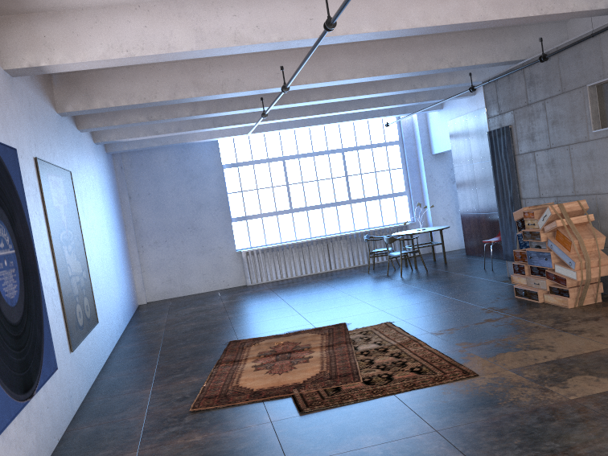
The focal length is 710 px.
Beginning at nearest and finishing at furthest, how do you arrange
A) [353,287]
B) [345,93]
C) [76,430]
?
1. [76,430]
2. [345,93]
3. [353,287]

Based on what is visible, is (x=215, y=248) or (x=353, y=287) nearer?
(x=353, y=287)

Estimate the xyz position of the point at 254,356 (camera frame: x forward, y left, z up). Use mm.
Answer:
(8698, 599, -1570)

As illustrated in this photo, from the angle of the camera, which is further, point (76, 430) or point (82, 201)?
point (82, 201)

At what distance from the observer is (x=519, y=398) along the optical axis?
553 centimetres

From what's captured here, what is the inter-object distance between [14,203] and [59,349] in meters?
1.66

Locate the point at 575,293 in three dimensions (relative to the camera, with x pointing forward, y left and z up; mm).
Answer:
(8603, -3366, -806)

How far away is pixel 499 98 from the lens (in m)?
11.4

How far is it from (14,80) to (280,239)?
425 inches

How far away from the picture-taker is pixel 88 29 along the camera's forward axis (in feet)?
23.5

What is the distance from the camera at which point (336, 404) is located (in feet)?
20.3

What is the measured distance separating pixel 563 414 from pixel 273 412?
99.8 inches

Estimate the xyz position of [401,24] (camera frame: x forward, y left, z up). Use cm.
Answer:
(764, -105, 218)

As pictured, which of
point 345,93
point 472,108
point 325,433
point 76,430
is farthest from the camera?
point 472,108

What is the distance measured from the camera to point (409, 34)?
7.94 m

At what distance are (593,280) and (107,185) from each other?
9.72 meters

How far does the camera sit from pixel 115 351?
11005 mm

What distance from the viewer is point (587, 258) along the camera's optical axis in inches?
330

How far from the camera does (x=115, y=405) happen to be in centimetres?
755

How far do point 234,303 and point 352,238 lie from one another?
4463 millimetres

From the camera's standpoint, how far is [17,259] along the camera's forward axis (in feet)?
20.3

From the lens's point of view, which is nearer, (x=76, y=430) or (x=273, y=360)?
(x=76, y=430)

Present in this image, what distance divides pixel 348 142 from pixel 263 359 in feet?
34.3
